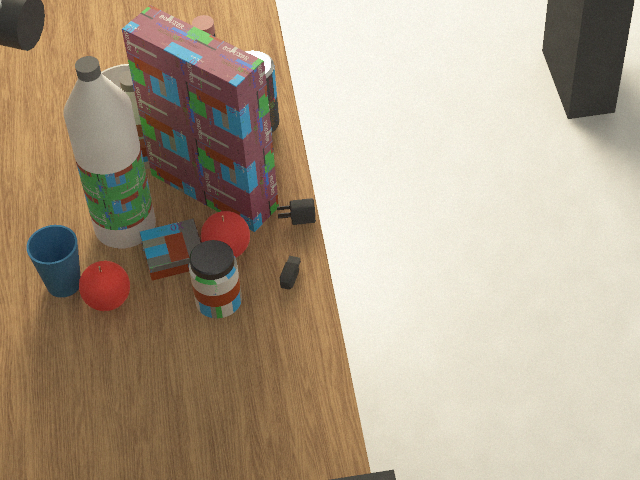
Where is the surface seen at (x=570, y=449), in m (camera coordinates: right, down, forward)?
(0.487, 0.407, 2.668)

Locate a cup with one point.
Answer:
(56, 259)

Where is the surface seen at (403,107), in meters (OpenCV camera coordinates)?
(0.199, -0.316, 3.275)

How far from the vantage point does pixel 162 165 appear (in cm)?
196.8

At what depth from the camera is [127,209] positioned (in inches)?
73.43

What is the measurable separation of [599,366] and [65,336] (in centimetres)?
132.3

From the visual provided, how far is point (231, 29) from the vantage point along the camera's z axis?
7.224ft

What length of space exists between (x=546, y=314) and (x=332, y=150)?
659 mm

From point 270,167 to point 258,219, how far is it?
0.083m

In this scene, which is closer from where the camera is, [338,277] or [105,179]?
[105,179]

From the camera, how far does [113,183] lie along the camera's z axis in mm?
1819

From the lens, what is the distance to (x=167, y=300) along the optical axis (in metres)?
1.863

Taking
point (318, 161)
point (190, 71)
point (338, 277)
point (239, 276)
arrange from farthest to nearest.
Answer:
point (318, 161)
point (338, 277)
point (239, 276)
point (190, 71)

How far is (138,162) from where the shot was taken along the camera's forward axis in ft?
6.003

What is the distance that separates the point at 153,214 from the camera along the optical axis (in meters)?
1.932

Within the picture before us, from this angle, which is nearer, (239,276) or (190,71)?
(190,71)

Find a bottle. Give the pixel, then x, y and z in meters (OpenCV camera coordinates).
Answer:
(108,157), at (-0.274, -0.107, 1.781)

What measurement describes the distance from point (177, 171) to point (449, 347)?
3.435 ft

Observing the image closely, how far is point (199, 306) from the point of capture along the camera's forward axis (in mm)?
1829
